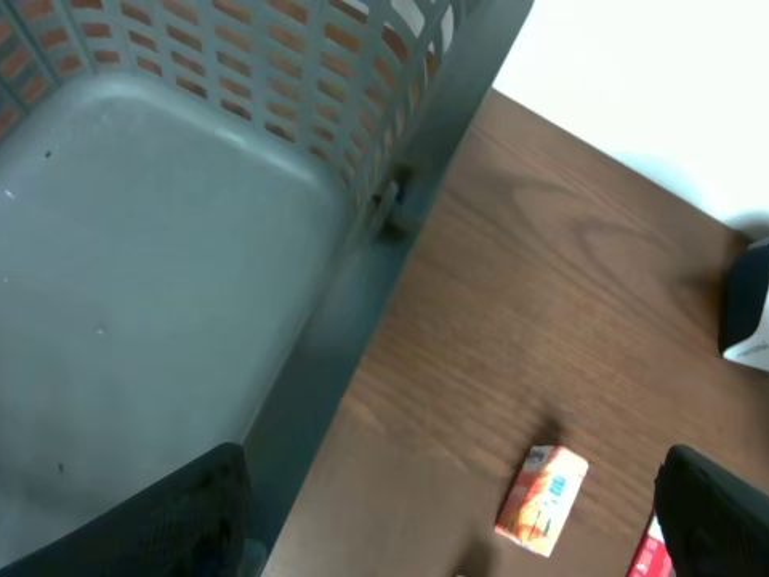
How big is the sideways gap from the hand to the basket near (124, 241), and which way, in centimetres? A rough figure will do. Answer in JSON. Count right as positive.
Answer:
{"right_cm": -21}
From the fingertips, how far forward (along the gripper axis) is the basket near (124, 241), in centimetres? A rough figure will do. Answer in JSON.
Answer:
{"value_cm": 24}
